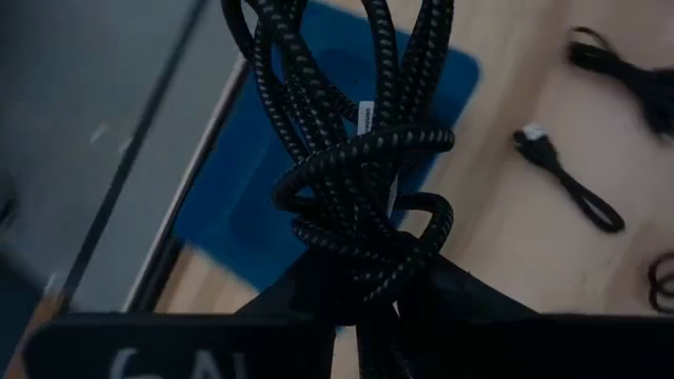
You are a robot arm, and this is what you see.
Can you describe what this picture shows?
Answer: A bundled black cord with light flecks is at the gripper, above a light wooden surface with a flat blue object and several smaller black cables lying on it.
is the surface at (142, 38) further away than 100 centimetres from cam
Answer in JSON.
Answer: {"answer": true}
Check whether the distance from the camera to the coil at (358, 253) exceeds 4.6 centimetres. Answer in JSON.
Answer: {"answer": true}
